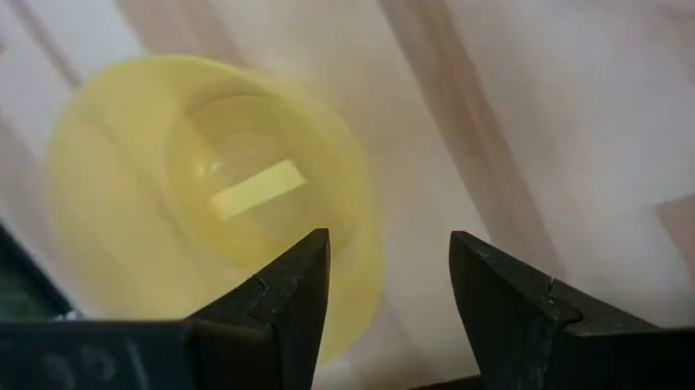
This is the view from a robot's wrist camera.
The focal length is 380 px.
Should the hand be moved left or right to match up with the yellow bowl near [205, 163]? Left.
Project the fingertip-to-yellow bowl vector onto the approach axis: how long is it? 68 mm.
